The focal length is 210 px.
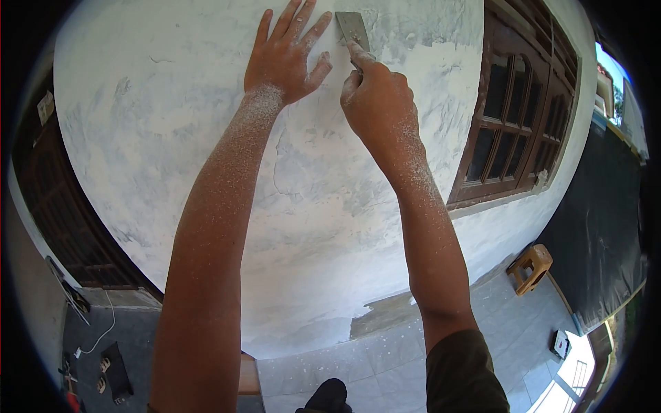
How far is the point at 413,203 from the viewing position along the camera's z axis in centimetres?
19.1

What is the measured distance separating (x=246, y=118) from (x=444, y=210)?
0.237 metres

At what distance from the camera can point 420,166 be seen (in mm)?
184

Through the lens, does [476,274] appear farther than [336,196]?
Yes

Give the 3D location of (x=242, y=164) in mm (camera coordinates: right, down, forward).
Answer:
(-82, -44, 182)

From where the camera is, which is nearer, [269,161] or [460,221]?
[269,161]

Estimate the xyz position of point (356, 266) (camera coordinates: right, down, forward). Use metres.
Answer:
(0.081, 0.167, 0.623)

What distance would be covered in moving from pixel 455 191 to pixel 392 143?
1.676 ft

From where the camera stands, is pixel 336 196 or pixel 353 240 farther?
pixel 353 240

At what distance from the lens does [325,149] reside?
352 millimetres

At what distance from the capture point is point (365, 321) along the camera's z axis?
1.070 metres

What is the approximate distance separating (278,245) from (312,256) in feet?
0.329

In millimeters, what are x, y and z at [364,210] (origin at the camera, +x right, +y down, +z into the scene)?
(77, -3, 471)

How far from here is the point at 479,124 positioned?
1.385 ft

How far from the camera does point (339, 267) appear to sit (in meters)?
0.601

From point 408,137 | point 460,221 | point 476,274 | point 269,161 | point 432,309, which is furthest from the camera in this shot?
point 476,274

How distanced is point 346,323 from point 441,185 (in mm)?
878

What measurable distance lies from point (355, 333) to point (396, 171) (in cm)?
131.4

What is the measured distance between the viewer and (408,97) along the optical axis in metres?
0.184

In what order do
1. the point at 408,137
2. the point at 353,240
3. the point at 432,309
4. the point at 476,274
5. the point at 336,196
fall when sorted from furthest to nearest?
the point at 476,274, the point at 353,240, the point at 336,196, the point at 432,309, the point at 408,137

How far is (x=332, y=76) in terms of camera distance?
0.275 meters

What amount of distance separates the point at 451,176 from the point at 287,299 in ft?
2.088

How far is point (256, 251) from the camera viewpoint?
18.57 inches
